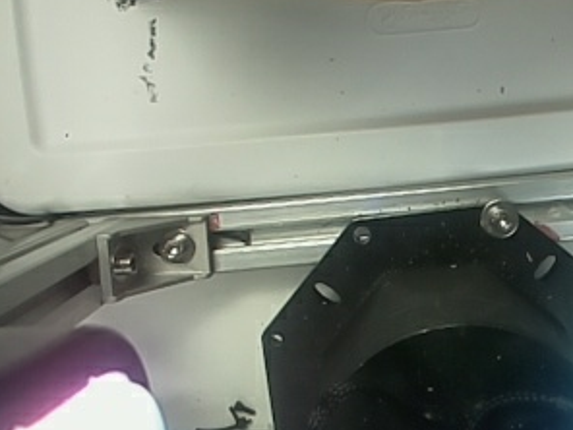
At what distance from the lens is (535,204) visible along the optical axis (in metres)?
0.265

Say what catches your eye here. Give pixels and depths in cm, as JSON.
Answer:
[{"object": "white bench", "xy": [453, 76], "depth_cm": 26.1}]

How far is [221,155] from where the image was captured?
275mm

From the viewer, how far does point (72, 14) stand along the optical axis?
0.919ft

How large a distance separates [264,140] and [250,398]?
0.112 m

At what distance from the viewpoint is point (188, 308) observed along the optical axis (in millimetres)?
290

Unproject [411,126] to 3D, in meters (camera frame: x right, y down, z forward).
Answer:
(0.052, -0.036, 0.263)

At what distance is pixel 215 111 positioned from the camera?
0.903 feet

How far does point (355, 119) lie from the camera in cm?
26.8

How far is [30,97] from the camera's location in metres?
0.285

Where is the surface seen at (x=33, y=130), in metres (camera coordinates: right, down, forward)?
(-0.110, -0.036, 0.285)

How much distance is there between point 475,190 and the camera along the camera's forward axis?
0.871 ft

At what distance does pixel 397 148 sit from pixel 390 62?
0.120 ft

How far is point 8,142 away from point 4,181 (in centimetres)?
1.7

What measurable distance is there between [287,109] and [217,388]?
12.4 centimetres
